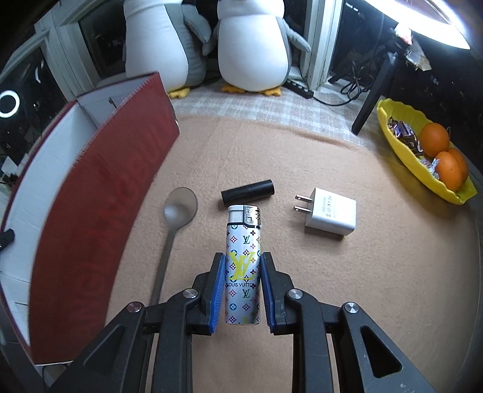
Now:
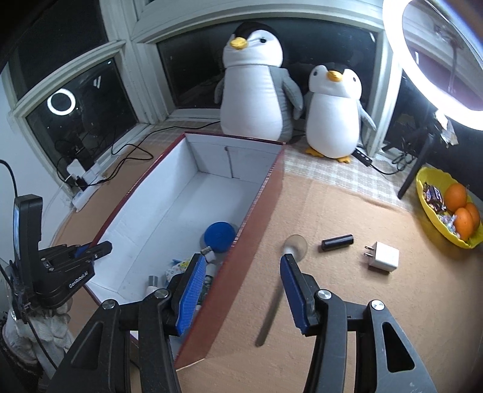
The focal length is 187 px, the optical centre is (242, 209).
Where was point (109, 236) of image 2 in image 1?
[12, 225]
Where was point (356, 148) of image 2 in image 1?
[292, 80]
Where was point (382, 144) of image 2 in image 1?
[328, 75]
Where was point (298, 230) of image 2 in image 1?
[191, 181]
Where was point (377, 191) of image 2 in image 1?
[320, 124]
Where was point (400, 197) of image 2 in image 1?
[356, 133]
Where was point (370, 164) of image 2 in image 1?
[311, 96]
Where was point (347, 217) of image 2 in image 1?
[268, 157]
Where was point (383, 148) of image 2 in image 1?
[330, 80]
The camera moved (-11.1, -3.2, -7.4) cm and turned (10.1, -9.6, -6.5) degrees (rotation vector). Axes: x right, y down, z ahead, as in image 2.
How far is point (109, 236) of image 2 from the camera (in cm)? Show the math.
Match in image 1: (12, 225)
Lens distortion: too large to triangulate
Estimated depth ≈ 22.2 cm
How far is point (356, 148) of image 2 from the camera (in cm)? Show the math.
Match in image 1: (292, 80)
Lens distortion: too large to triangulate
Estimated depth ≈ 38.8 cm
